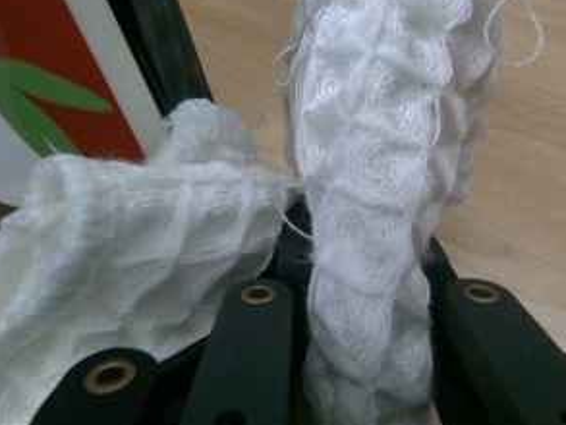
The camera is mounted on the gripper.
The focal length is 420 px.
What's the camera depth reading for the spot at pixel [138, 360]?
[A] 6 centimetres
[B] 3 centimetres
A
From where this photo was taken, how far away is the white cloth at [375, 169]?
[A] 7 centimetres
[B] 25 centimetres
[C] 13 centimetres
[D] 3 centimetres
A
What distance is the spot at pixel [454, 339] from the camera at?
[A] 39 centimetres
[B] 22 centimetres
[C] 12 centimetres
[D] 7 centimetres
D
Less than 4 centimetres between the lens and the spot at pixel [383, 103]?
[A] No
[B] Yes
A
